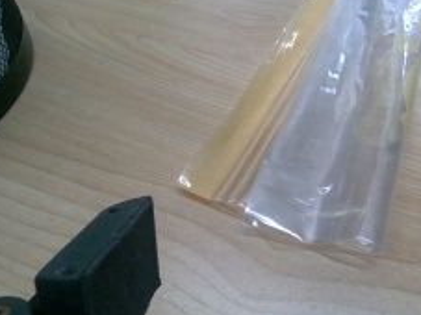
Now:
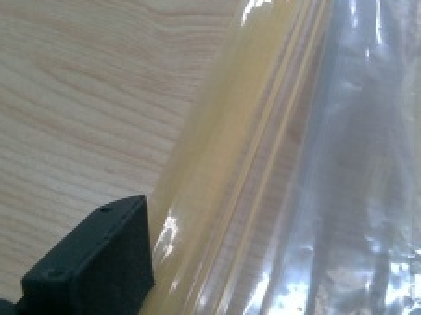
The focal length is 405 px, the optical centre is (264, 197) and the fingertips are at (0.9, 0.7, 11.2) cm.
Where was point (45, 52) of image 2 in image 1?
[187, 43]
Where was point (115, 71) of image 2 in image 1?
[221, 52]
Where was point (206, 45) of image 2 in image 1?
[269, 42]
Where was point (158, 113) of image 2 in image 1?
[242, 70]
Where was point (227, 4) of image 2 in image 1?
[280, 24]
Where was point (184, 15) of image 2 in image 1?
[258, 29]
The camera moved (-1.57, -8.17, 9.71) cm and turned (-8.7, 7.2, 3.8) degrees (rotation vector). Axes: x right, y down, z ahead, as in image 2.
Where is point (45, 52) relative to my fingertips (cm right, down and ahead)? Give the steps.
In image 1: (187, 43)
Lens distortion: small
Without the rotation = (187, 43) rotated by (8.7, -7.2, -3.8) degrees = (111, -32)
Parallax in y = -32 - 52 = -84 px
Pixels from centre = -32 - 197 = -229 px
Depth = (focal length * move down - pixels from centre * move ahead) / parallax = (405 * (-8.17) - (-229) * 9.71) / (-84) = (-3308.85 - (-2223.59)) / (-84) = -1085.26 / (-84) = 12.9 cm
Right of the camera = (x - centre x) * depth / focal length = (45 - 264) * 12.9 / 405 = -7.0 cm
Down from the camera = (y - centre y) * depth / focal length = (52 - 197) * 12.9 / 405 = -4.6 cm
Offset = (right, down, depth) - fingertips = (-7.0, -4.6, 12.9) - (0.9, 0.7, 11.2) = (-7.9, -5.3, 1.7) cm
Is that point where the fingertips would close? no
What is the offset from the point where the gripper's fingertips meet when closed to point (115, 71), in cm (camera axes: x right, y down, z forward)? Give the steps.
In image 1: (221, 52)
Lens distortion: small
Without the rotation = (221, 52) rotated by (8.7, -7.2, -3.8) degrees = (151, -21)
Parallax in y = -21 - 71 = -92 px
Pixels from centre = -21 - 197 = -218 px
Depth = (focal length * move down - pixels from centre * move ahead) / parallax = (405 * (-8.17) - (-218) * 9.71) / (-92) = (-3308.85 - (-2116.78)) / (-92) = -1192.07 / (-92) = 13.0 cm
Right of the camera = (x - centre x) * depth / focal length = (115 - 264) * 13.0 / 405 = -4.8 cm
Down from the camera = (y - centre y) * depth / focal length = (71 - 197) * 13.0 / 405 = -4.0 cm
Offset = (right, down, depth) - fingertips = (-4.8, -4.0, 13.0) - (0.9, 0.7, 11.2) = (-5.7, -4.7, 1.8) cm
Is that point where the fingertips would close? no
